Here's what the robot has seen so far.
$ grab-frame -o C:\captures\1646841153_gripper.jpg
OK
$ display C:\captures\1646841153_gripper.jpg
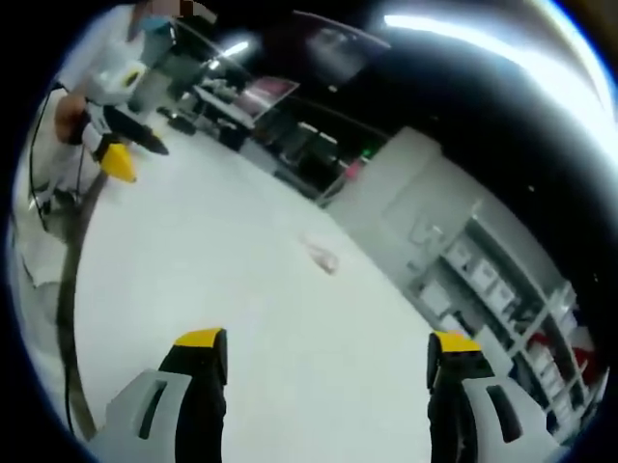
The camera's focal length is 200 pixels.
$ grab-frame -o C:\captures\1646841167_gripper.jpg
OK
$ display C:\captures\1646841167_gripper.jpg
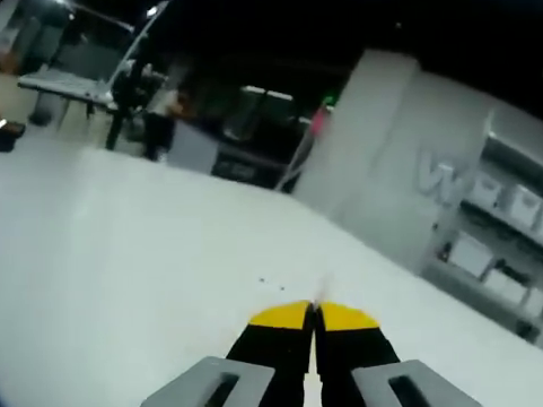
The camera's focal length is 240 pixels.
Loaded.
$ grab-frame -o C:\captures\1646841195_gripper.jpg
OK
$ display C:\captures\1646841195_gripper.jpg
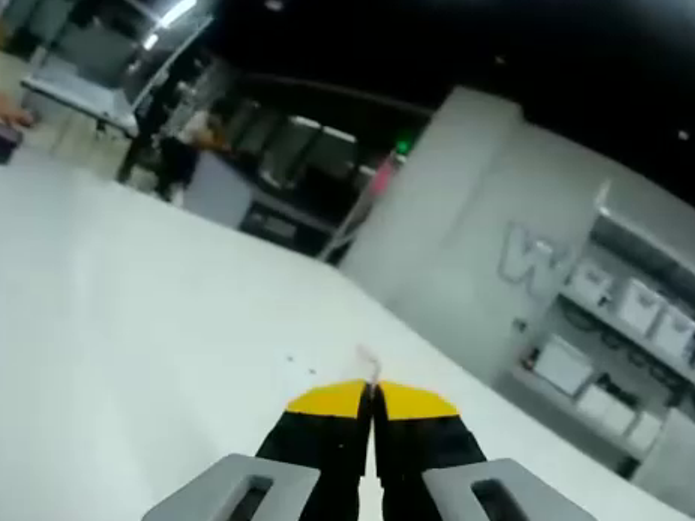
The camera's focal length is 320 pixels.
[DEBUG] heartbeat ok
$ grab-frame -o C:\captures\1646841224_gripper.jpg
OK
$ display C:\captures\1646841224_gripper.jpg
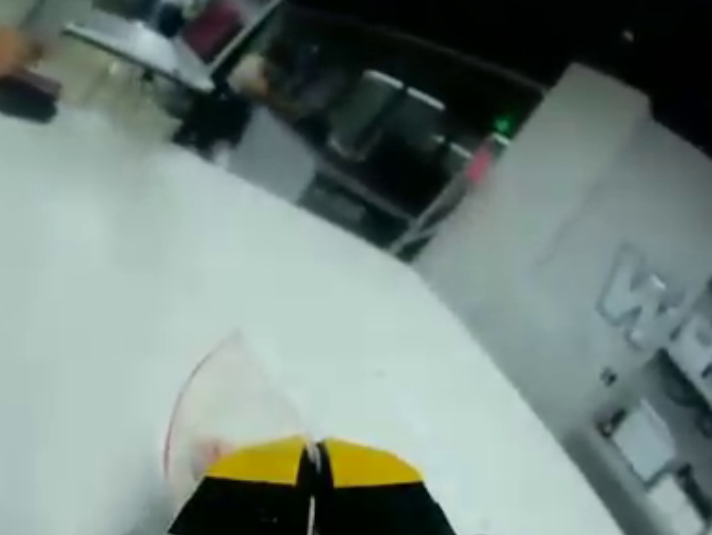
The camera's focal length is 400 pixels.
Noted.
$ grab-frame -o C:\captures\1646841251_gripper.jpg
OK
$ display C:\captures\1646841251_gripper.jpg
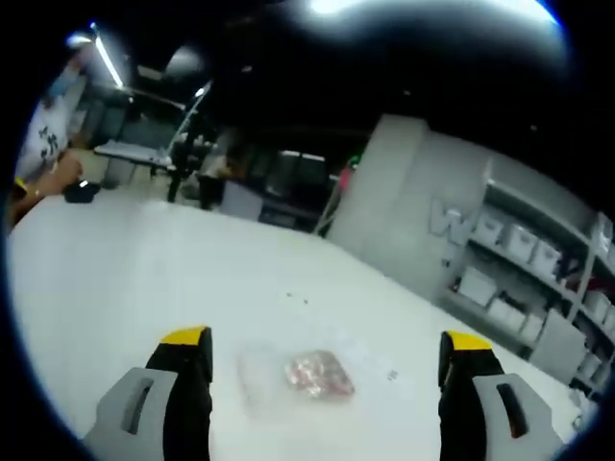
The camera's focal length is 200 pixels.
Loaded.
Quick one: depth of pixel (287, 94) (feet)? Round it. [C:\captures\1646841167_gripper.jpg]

10 feet

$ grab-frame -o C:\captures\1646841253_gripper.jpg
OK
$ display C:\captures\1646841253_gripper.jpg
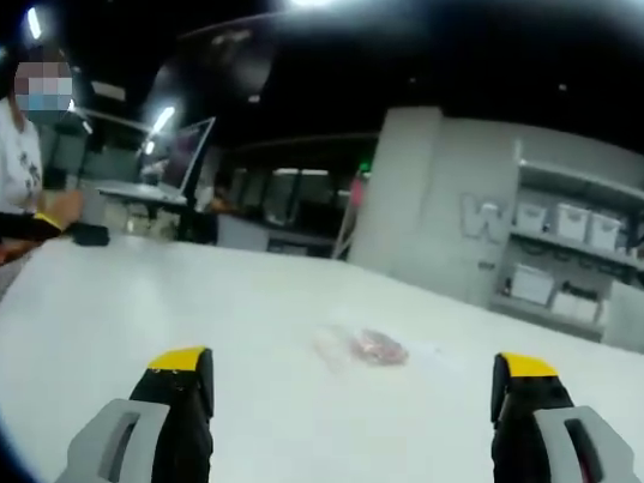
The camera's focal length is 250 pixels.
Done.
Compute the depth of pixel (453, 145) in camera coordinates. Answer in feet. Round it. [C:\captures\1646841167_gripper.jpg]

6 feet

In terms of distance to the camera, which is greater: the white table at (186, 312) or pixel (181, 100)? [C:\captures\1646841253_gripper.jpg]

pixel (181, 100)

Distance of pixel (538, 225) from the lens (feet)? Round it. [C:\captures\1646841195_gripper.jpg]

7 feet

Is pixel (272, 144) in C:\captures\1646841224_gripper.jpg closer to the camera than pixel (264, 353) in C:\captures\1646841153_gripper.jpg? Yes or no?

no

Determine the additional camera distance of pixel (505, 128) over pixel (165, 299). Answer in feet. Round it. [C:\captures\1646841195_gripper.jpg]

6 feet

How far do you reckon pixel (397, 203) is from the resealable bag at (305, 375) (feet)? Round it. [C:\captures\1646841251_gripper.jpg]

8 feet

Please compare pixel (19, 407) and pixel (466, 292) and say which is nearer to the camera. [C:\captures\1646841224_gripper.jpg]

pixel (19, 407)

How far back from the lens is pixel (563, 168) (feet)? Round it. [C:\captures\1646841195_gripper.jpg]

7 feet

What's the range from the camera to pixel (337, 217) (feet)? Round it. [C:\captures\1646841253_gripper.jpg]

11 feet

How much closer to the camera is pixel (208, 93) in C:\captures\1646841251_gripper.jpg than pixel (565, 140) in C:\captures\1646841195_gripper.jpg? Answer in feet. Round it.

6 feet

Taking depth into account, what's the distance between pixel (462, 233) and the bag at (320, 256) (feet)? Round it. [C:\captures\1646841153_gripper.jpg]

8 feet

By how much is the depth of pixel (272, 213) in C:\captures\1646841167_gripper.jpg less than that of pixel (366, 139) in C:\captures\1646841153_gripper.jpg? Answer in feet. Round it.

8 feet

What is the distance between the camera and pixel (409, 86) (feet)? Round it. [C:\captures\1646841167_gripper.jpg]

7 feet

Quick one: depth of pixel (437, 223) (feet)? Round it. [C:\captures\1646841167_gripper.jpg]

6 feet

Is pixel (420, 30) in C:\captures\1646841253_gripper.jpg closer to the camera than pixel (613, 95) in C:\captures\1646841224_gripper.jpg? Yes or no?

yes

